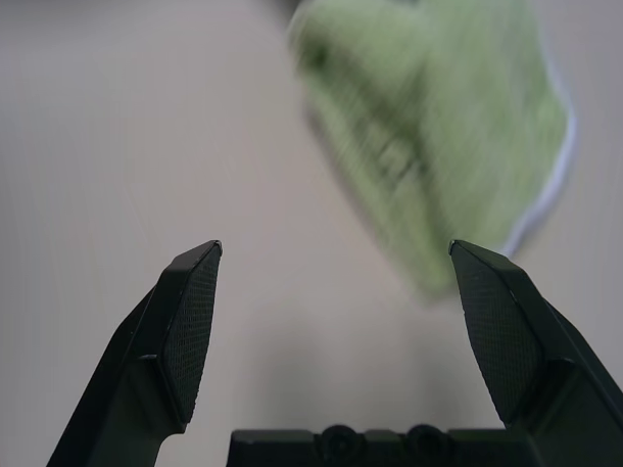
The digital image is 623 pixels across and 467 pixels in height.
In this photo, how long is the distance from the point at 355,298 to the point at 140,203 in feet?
0.477

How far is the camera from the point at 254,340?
0.239 meters

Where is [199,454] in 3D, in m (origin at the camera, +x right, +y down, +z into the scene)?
(-0.064, 0.127, 0.228)

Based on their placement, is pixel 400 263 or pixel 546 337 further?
pixel 400 263

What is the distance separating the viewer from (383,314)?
0.242m

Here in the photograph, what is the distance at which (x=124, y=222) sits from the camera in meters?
0.245

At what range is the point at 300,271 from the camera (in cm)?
24.5

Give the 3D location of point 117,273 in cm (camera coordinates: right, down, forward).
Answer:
(-11.7, 2.4, 24.0)

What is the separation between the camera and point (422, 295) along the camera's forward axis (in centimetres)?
24.5

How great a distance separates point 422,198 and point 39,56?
0.857 ft

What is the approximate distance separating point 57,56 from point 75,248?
5.06 inches

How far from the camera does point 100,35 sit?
0.262m

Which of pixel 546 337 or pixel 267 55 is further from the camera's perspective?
pixel 267 55

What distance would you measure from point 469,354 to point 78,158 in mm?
266

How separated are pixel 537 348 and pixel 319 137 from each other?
204mm

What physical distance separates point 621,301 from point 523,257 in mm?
60

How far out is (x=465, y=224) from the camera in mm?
240

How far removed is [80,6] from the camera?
0.866 feet

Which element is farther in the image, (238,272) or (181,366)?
(238,272)

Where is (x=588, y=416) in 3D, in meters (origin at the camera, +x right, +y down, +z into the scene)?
(0.048, 0.032, 0.071)

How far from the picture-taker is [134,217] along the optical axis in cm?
24.6
